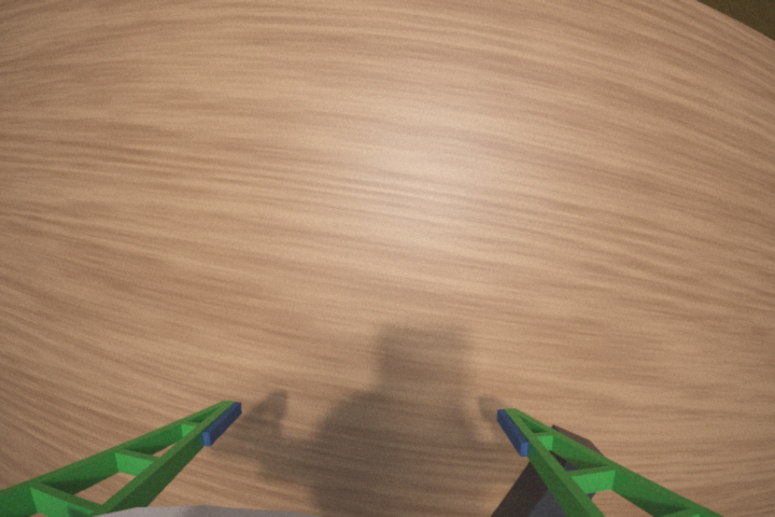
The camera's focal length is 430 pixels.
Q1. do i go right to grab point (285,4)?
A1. no

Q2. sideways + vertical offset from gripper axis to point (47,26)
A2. left: 25.9 cm / up: 23.5 cm

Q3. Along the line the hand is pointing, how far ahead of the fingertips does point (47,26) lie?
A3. roughly 7.9 cm

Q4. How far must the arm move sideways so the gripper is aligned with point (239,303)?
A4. left: 7.3 cm

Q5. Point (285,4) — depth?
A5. roughly 21.2 cm

